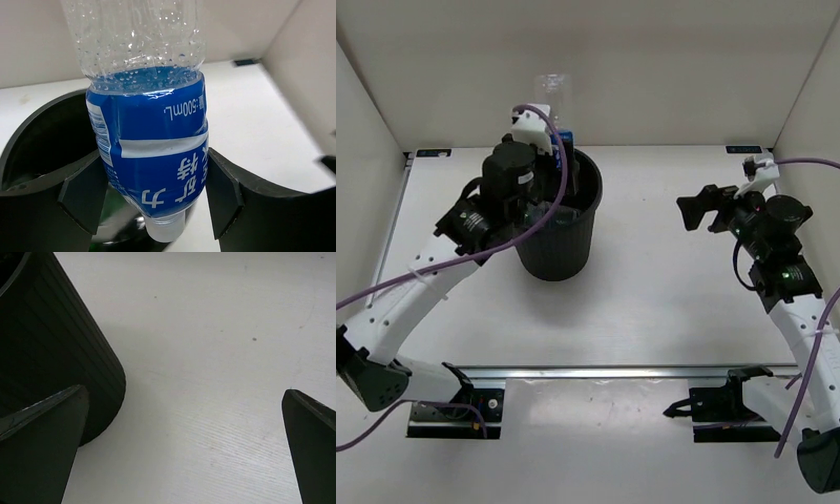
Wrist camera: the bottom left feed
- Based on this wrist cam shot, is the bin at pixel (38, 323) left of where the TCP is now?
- yes
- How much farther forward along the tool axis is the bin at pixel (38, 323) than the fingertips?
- roughly 13.4 cm
